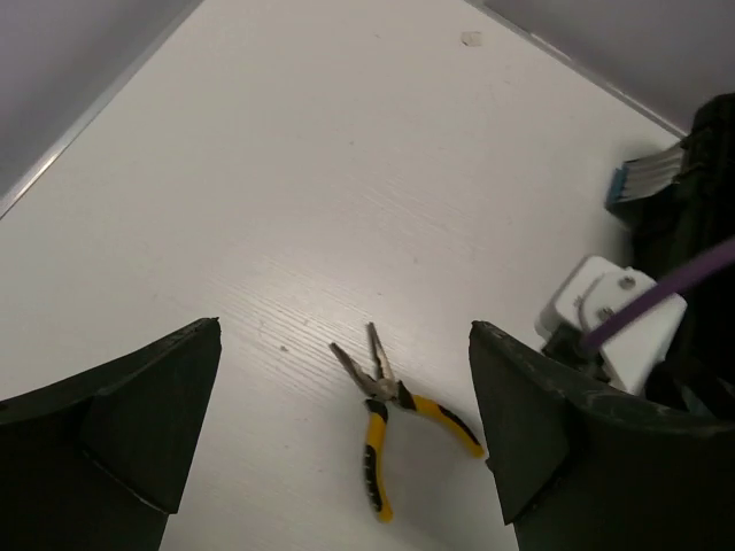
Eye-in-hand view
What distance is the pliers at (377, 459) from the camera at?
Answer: 36.9 centimetres
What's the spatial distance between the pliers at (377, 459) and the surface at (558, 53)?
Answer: 55.7 centimetres
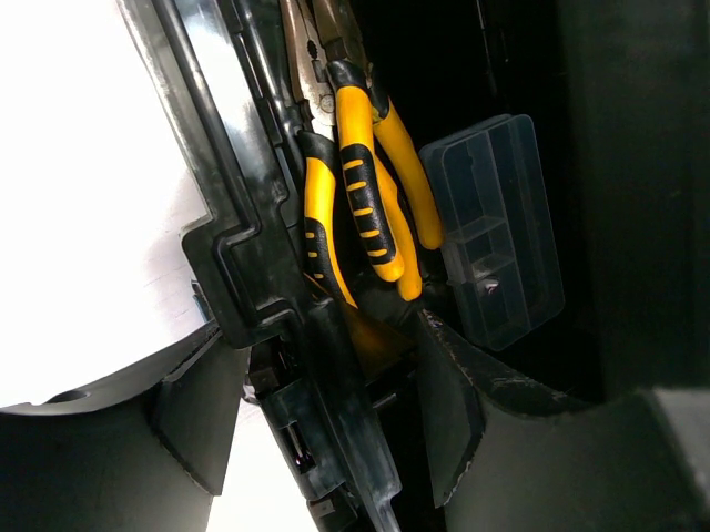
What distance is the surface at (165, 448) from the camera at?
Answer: 6.5 centimetres
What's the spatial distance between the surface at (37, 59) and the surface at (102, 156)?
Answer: 4.0 centimetres
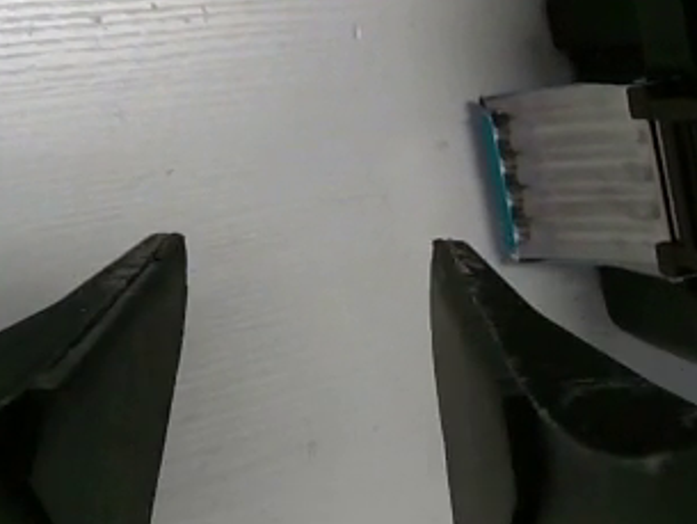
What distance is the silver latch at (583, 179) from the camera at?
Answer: 30.5 centimetres
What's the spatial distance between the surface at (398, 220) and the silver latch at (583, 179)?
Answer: 6.9 centimetres
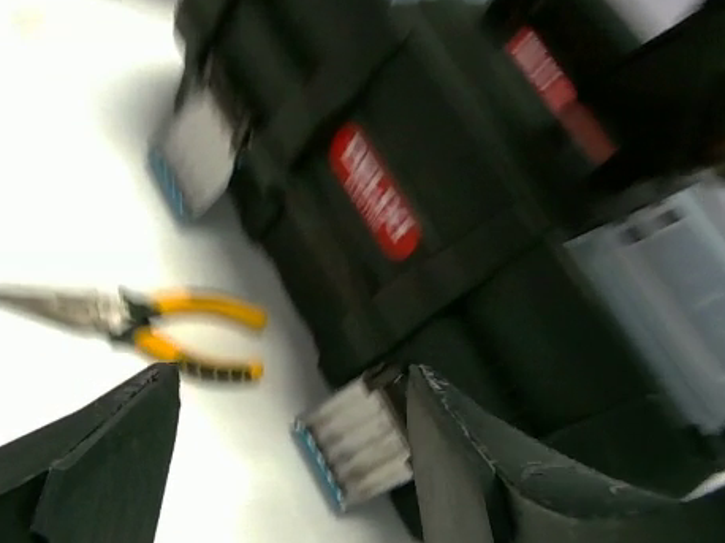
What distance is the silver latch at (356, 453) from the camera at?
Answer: 36.7 centimetres
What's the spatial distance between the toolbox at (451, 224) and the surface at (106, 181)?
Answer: 24.7 centimetres
